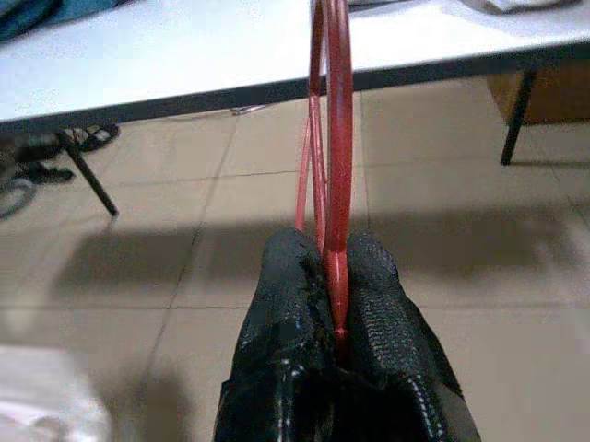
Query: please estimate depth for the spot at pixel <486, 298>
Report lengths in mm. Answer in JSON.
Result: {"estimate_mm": 815}
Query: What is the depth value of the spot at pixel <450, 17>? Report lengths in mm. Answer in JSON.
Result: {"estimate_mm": 252}
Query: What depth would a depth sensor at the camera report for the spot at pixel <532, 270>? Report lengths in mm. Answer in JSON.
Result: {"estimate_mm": 833}
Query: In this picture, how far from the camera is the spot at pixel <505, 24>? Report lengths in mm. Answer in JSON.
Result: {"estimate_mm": 230}
